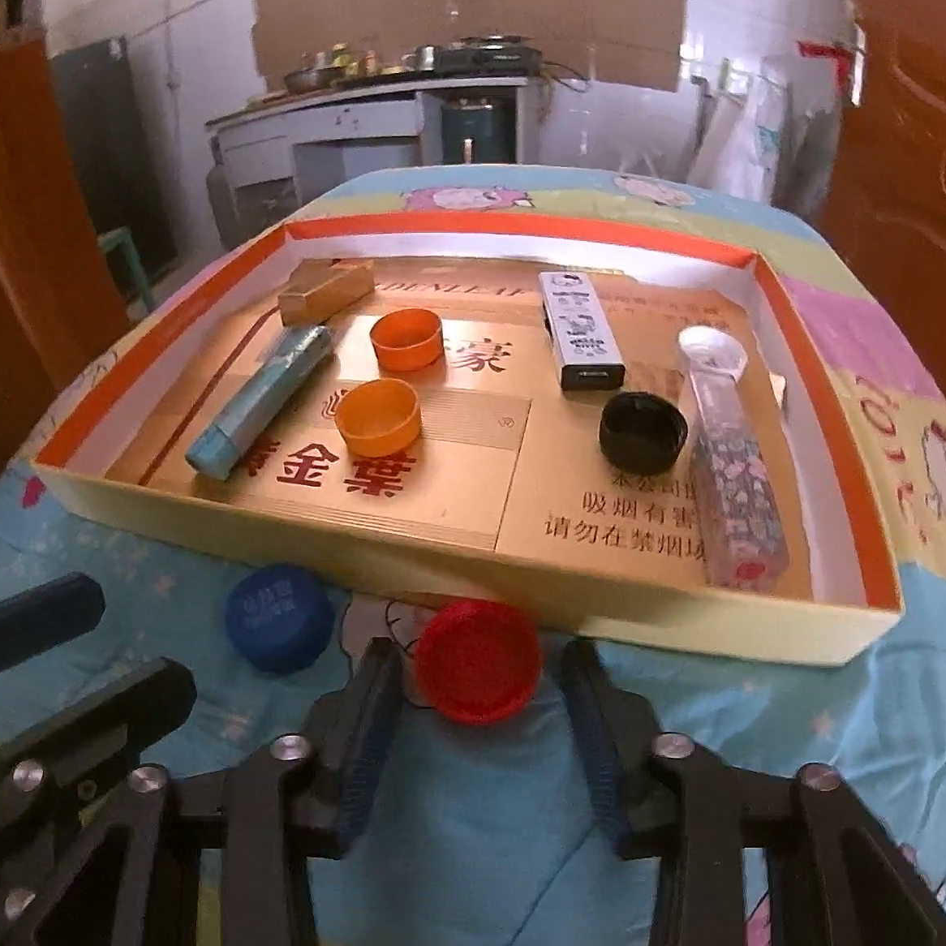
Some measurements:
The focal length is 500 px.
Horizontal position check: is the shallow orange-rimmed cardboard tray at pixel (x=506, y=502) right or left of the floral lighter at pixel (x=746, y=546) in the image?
left
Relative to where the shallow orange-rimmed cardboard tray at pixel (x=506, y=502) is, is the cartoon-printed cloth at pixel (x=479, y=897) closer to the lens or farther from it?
closer
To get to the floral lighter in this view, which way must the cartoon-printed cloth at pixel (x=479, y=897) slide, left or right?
right
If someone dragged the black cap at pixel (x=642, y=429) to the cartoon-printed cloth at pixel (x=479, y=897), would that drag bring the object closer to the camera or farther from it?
closer
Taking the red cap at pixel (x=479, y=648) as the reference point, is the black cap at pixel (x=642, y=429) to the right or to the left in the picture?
right
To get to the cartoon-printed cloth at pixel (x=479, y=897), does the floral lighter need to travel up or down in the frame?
down
